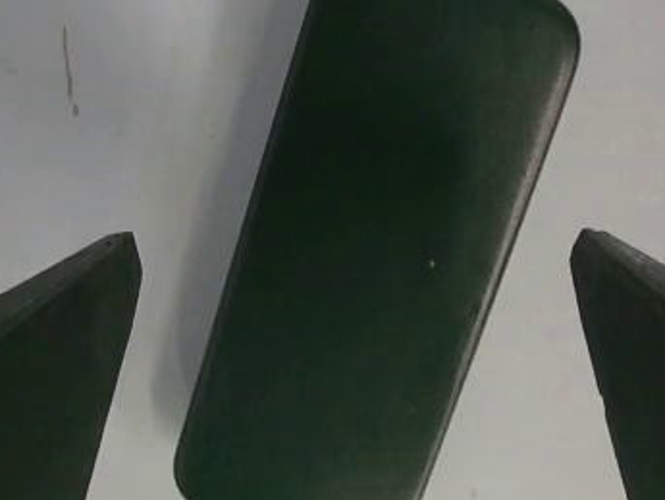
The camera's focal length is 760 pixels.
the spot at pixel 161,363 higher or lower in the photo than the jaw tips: Lower.
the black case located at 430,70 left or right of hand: Right.
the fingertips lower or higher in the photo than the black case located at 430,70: Lower.
